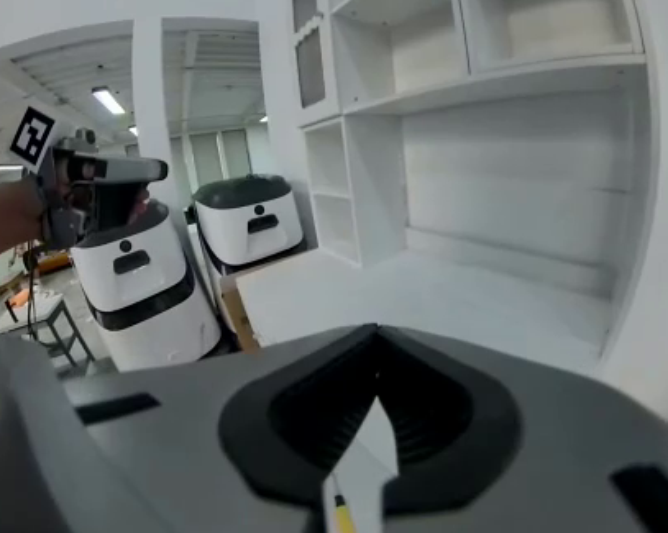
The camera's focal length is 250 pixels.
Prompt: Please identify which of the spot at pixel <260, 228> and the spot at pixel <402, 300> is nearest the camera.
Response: The spot at pixel <402, 300> is nearer the lens.

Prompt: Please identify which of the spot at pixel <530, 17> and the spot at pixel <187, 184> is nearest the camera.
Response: The spot at pixel <530, 17> is nearer the lens.

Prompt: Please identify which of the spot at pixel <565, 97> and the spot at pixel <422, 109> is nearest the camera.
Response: The spot at pixel <565, 97> is nearer the lens.

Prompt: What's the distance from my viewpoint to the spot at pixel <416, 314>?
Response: Estimated at 23.2 inches.

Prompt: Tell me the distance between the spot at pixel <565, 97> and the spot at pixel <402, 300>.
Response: It's about 25.6 inches.

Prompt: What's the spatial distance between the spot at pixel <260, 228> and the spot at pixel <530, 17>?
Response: Estimated: 53.6 inches.

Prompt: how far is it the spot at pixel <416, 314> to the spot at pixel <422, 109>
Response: Around 23.2 inches, point to point.

